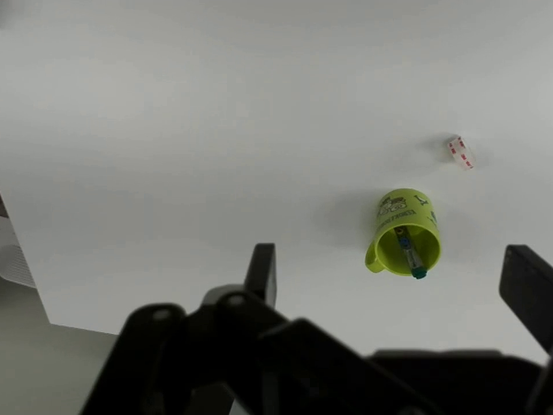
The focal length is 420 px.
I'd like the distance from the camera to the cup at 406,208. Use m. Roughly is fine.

0.55 m

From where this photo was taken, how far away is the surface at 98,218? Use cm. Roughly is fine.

75 cm

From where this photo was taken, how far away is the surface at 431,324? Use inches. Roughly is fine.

29 in

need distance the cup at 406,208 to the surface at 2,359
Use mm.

1085 mm

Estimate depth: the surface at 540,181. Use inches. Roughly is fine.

22 in

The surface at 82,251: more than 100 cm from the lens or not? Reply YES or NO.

NO

